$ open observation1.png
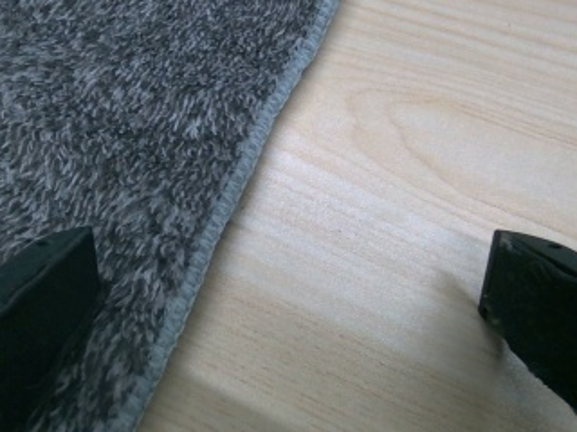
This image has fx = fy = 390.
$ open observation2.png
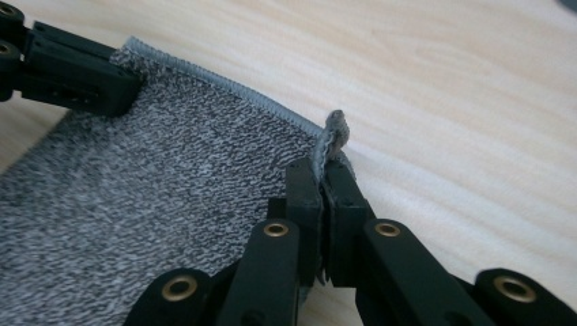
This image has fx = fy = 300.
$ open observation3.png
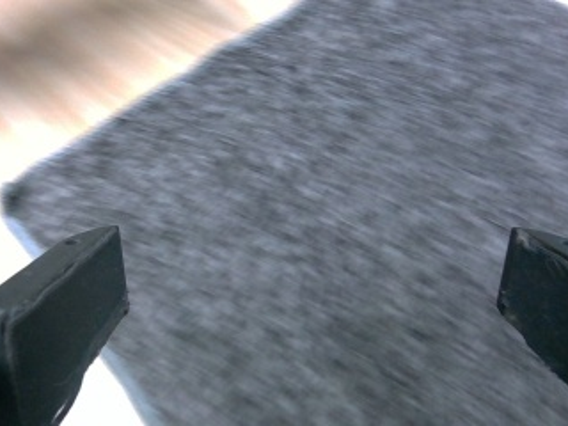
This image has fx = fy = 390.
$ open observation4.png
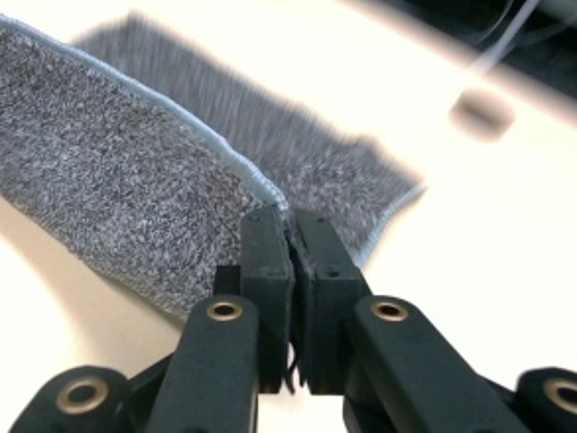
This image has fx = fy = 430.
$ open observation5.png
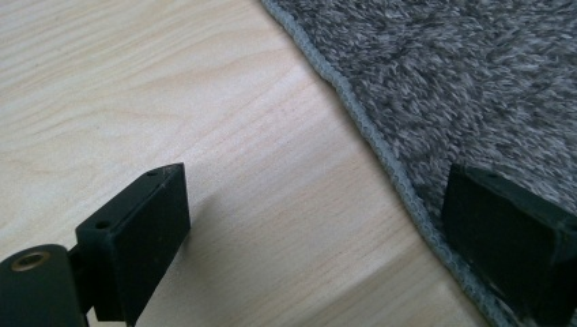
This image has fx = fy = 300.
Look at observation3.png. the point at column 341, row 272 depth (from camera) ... 148 mm.
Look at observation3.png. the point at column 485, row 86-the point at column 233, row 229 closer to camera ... The point at column 233, row 229.
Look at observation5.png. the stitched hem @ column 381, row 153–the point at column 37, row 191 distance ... 129 mm.
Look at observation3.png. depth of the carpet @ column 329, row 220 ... 159 mm.
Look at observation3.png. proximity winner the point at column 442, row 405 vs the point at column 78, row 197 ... The point at column 442, row 405.
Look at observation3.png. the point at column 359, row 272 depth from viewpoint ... 148 mm.
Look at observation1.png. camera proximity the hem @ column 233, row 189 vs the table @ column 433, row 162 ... The hem.
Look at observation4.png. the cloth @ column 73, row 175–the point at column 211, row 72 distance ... 190 mm.
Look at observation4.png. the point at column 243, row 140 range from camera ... 303 mm.
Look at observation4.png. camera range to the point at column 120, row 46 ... 333 mm.
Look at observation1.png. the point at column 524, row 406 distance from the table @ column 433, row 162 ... 65 mm.
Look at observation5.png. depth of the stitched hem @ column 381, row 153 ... 110 mm.
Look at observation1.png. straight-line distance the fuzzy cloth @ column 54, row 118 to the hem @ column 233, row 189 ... 54 mm.
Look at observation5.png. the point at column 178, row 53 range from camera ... 130 mm.
